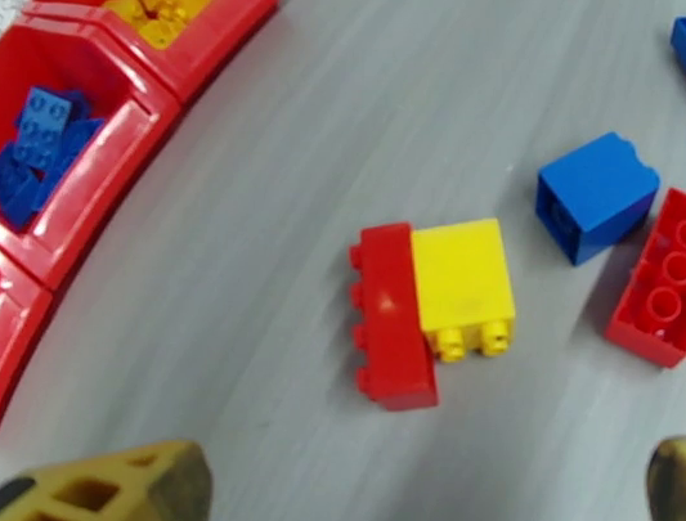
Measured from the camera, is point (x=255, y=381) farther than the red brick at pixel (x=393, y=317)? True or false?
True.
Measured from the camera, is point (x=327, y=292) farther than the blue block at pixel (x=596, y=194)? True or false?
True.
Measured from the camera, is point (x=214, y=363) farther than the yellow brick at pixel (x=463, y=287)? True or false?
True.
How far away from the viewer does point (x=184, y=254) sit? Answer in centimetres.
That's 25.9 cm.
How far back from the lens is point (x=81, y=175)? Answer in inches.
About 9.8 in.
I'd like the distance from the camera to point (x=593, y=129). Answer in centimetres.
Its depth is about 22.8 cm.
